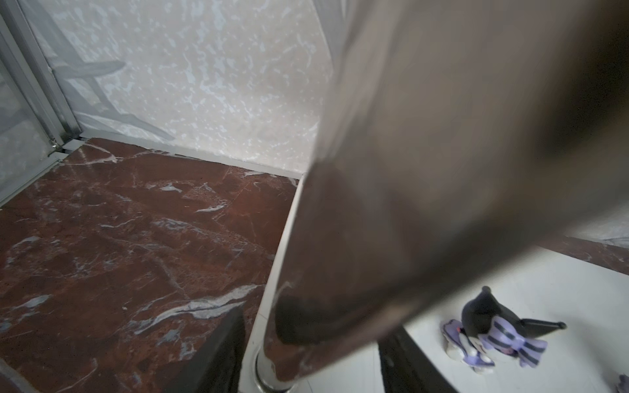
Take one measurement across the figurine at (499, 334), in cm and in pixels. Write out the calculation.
Physical size ≈ 5.0 cm
Edges: (481, 373), (511, 311)
Apparent size = √((511 - 481)² + (373 - 311)²) = 69 px
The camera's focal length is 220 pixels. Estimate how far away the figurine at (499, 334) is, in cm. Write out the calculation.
Depth = focal length · physical size / apparent size = 220 · 5.0 / 69 = 15.9 cm
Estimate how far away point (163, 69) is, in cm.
28.6
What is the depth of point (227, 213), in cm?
27.7
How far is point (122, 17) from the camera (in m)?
0.251
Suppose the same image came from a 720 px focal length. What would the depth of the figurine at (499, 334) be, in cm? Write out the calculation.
Depth = focal length · physical size / apparent size = 720 · 5.0 / 69 = 52.2 cm
